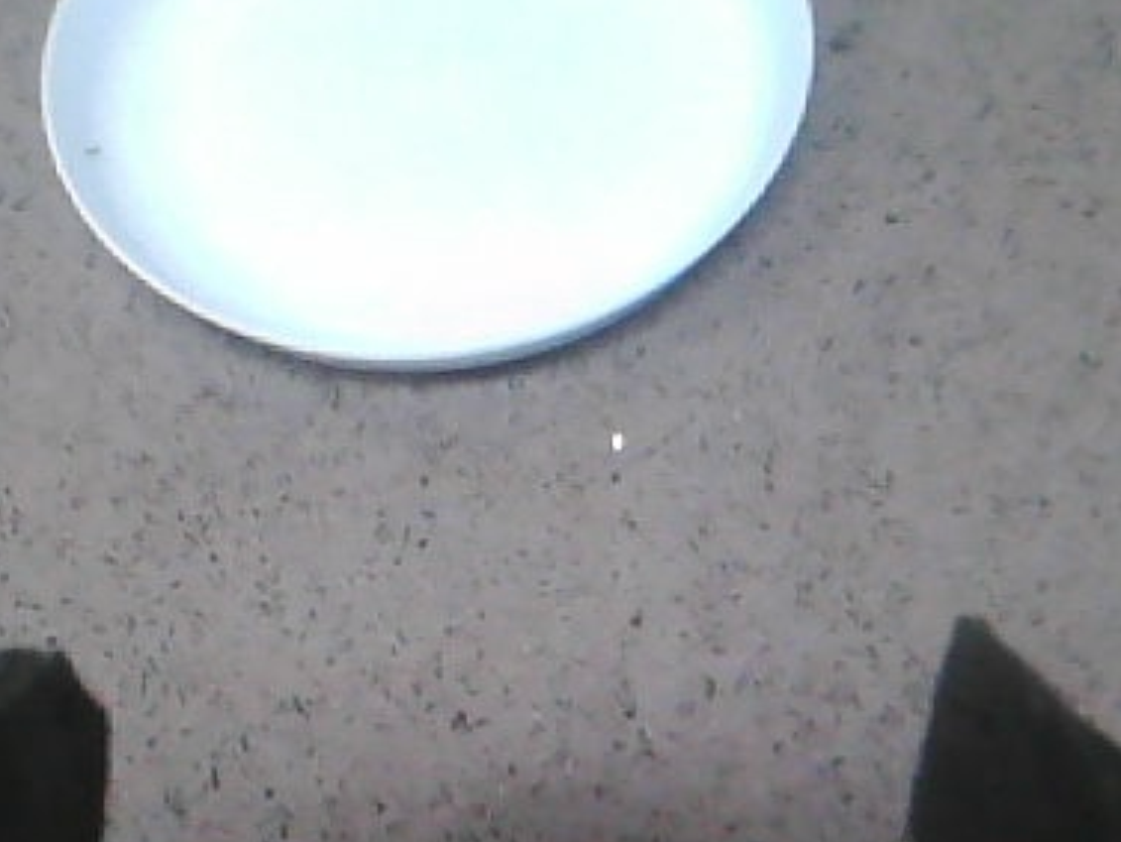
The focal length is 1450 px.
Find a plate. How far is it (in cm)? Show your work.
Pixel: (432, 63)
Opposite edges: (43, 74), (810, 74)
Size in pixels = 810 - 43 = 767 px
Physical size ≈ 18.4 cm
Depth = focal length * physical size / size in pixels = 1450 * 18.4 / 767 = 34.8 cm
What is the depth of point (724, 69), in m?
0.360
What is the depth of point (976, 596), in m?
0.295
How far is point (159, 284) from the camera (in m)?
0.320
